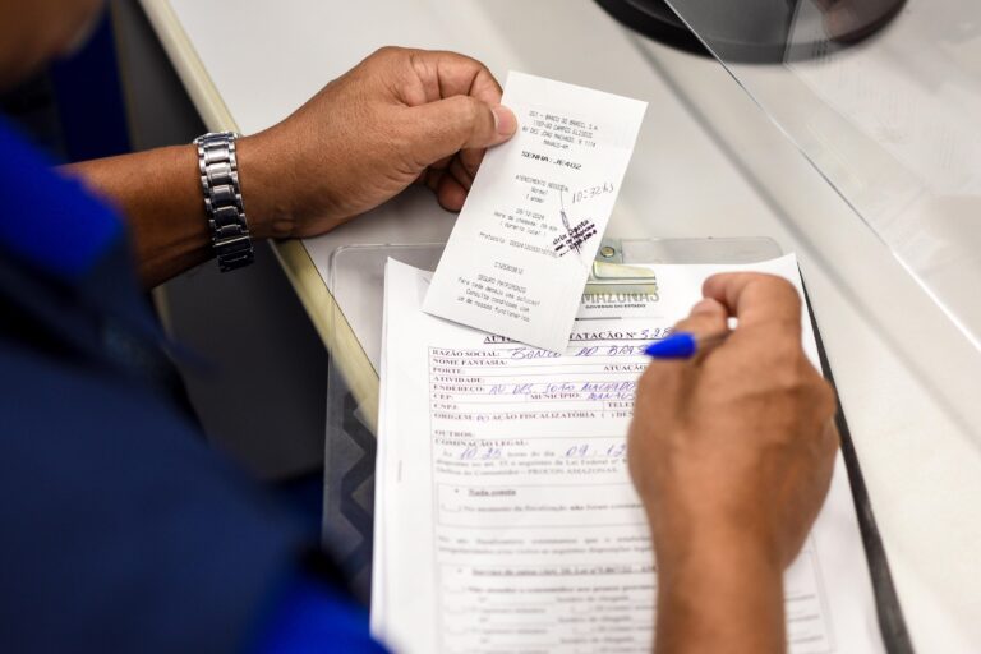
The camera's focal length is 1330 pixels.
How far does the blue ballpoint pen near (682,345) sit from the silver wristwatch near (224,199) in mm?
About 271 millimetres
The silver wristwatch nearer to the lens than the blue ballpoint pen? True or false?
False
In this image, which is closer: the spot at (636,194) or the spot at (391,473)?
The spot at (391,473)
